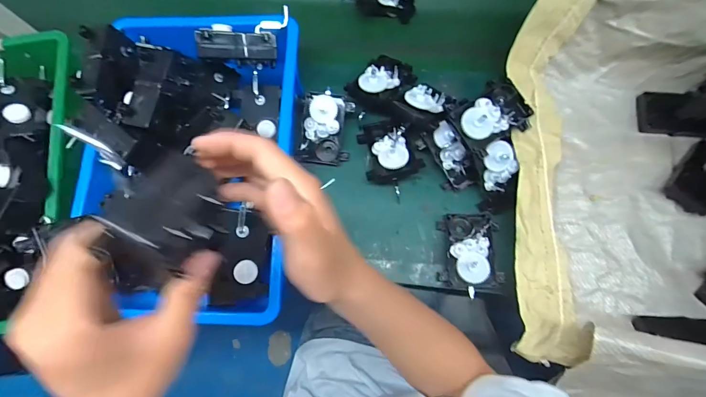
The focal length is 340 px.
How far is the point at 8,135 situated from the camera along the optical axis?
0.461 meters

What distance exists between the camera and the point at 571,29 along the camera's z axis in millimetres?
470

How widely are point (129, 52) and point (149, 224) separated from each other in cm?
41.5

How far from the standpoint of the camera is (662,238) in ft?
1.585

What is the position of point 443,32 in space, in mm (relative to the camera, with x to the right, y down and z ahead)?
(209, -385, 791)

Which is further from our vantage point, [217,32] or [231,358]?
[231,358]

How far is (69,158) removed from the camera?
0.461 metres

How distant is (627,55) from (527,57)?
5.56 inches

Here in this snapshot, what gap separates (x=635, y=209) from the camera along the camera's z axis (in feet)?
1.633

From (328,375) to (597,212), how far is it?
0.461 m

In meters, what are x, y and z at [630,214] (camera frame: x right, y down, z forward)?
(0.399, 0.022, 0.492)

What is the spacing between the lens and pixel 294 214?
193mm

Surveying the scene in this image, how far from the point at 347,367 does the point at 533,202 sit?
0.353m

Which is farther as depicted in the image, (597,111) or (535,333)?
(597,111)

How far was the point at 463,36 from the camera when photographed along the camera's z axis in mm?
771

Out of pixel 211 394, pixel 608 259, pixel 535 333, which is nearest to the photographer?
pixel 535 333

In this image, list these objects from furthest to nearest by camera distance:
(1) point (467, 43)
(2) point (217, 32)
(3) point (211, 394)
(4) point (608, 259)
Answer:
(3) point (211, 394), (1) point (467, 43), (4) point (608, 259), (2) point (217, 32)

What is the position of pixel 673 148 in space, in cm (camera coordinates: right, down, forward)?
(47.3, -7.4, 50.6)

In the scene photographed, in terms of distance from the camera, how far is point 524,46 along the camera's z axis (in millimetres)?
488

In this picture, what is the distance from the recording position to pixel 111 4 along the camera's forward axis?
2.791 ft

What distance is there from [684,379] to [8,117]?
2.906 feet

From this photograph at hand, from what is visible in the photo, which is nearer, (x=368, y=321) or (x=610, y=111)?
(x=368, y=321)

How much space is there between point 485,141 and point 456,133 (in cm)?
3.8
